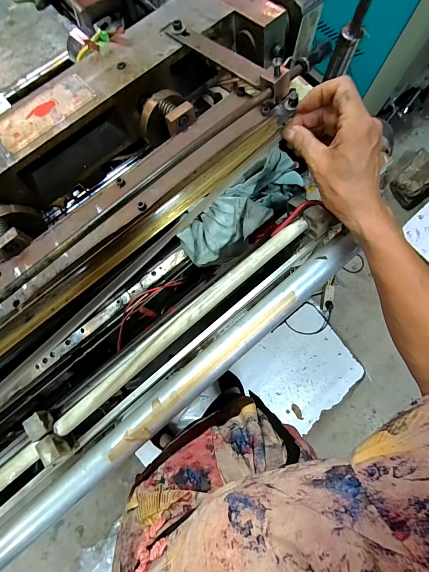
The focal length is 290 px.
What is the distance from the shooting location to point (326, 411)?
4.308 ft

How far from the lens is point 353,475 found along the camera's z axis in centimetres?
24.3

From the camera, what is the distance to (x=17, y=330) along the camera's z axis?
27.2 centimetres

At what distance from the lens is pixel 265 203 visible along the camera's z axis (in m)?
0.481

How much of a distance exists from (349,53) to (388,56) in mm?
1189

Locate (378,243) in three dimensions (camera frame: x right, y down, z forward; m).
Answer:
(0.161, -0.042, 0.287)

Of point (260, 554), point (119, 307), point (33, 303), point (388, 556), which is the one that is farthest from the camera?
point (119, 307)

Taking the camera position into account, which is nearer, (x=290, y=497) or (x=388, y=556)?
(x=388, y=556)

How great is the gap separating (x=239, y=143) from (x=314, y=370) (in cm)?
125.4

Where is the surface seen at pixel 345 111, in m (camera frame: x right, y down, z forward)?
(0.118, -0.156, 0.261)

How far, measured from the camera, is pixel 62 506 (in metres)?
0.330

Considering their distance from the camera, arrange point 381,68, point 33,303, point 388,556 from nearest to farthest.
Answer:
point 388,556
point 33,303
point 381,68

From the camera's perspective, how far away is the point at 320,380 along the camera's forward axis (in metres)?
1.333

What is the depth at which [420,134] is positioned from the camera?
1.689m

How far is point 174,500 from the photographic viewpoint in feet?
1.151

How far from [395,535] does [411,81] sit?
198.8cm

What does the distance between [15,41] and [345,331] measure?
4.940 feet

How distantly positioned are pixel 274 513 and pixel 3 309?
288mm

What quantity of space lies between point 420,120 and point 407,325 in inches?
79.98

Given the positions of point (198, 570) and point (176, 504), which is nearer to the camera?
point (198, 570)

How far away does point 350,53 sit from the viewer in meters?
0.343

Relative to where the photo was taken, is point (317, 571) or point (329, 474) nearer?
point (317, 571)

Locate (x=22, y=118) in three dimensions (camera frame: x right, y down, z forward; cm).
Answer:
(-21.4, -18.7, 32.5)
